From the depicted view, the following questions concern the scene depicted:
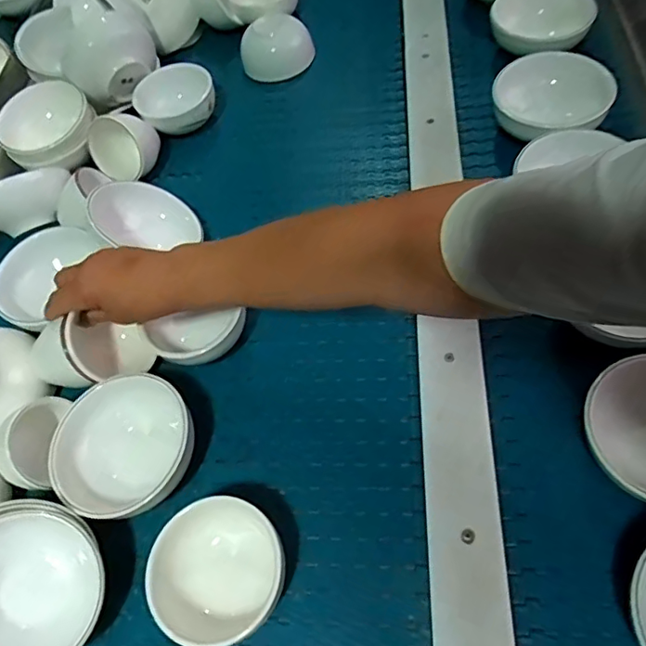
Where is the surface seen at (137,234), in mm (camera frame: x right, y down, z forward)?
(-202, -97, 590)

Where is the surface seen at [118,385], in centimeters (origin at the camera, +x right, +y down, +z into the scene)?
(-18.0, 5.5, 47.9)

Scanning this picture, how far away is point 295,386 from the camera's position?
0.508 meters

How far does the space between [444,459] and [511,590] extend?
0.350 feet

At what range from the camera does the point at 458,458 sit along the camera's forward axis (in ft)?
1.488

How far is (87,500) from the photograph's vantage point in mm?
452

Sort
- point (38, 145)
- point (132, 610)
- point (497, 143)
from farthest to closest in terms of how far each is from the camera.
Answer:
point (38, 145), point (497, 143), point (132, 610)

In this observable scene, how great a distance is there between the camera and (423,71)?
2.205 ft

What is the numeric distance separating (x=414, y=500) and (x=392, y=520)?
0.94 inches

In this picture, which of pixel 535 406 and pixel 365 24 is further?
pixel 365 24

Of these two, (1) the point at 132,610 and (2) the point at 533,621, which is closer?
(2) the point at 533,621

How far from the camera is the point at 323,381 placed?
506 millimetres

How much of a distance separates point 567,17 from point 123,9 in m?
0.573

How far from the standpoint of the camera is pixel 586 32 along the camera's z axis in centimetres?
69.1

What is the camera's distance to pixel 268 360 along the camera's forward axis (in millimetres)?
525

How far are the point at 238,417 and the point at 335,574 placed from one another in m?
0.160

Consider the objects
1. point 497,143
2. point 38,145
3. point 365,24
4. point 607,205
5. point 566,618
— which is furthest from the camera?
point 365,24

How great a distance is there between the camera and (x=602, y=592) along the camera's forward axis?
388 mm

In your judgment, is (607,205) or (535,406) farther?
(535,406)

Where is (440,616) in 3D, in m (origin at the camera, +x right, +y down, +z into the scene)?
(0.085, 0.212, 0.389)

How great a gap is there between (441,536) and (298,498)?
0.391ft

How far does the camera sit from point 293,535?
43.9 centimetres

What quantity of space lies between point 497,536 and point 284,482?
6.97 inches
